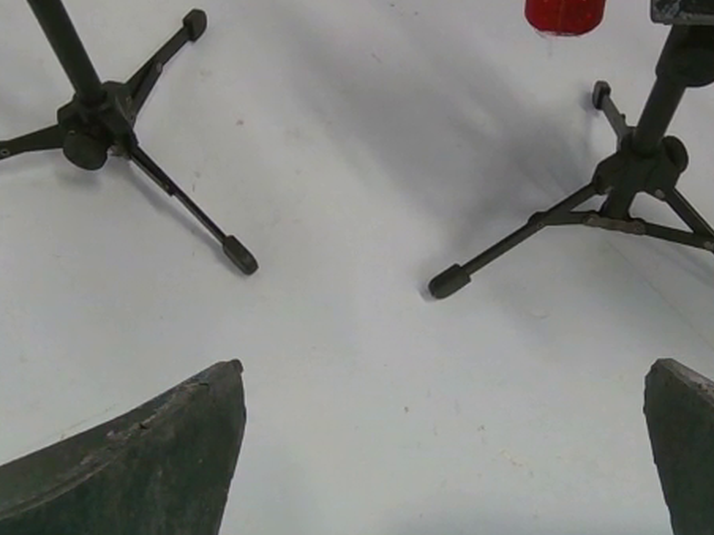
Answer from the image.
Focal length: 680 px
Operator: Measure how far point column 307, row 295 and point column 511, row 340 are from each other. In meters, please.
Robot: They're about 0.112 meters apart.
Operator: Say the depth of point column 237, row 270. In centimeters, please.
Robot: Looks like 38.5 centimeters.
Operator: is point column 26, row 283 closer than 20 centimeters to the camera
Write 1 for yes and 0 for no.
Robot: 0
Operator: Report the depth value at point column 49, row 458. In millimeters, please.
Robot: Somewhere near 99 millimeters.
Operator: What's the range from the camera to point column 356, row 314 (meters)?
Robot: 0.366 meters from the camera.
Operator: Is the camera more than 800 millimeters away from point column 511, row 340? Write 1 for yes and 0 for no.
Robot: 0
